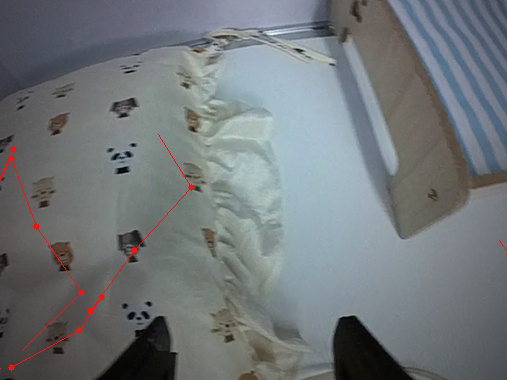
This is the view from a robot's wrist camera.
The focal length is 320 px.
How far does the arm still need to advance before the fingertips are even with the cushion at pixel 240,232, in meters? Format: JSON {"value_m": 0.207}
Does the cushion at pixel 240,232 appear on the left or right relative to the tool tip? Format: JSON {"value": "left"}
